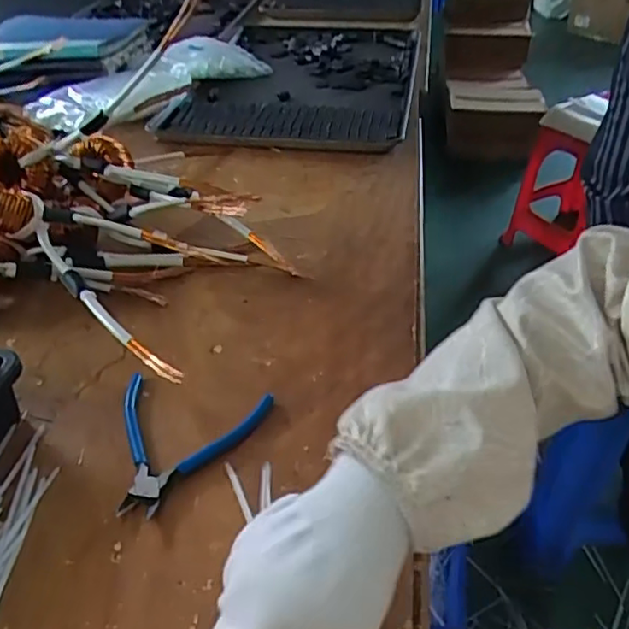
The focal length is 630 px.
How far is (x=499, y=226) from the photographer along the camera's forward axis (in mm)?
2553

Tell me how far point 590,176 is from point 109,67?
0.820 m

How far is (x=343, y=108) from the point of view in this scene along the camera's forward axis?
3.343ft

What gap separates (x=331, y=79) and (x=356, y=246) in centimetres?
51.6

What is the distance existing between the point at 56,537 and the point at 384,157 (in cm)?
66.7

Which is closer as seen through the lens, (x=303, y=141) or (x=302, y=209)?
(x=302, y=209)

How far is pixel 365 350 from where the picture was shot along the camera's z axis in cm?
59.3

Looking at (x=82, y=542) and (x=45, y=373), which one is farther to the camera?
(x=45, y=373)

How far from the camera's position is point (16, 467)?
0.487 m

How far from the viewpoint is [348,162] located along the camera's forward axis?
89.3 centimetres

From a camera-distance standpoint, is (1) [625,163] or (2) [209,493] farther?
(1) [625,163]

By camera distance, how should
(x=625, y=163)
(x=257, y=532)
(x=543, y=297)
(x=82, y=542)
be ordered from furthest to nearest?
1. (x=625, y=163)
2. (x=82, y=542)
3. (x=543, y=297)
4. (x=257, y=532)

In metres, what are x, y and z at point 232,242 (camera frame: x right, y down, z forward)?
(-0.094, -0.083, 0.727)

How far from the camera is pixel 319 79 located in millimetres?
1128

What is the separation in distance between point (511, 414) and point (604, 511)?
984 millimetres

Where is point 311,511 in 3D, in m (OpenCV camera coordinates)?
(-0.001, 0.097, 0.312)

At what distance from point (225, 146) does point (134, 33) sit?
0.428m

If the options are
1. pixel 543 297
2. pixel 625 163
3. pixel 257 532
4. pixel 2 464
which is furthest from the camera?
pixel 625 163

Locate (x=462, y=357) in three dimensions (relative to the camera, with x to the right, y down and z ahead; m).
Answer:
(0.085, 0.025, 0.360)

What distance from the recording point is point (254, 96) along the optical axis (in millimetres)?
1053

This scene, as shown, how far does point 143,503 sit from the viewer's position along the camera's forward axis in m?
0.461

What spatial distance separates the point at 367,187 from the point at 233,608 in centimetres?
65.0

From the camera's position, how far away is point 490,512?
326 millimetres
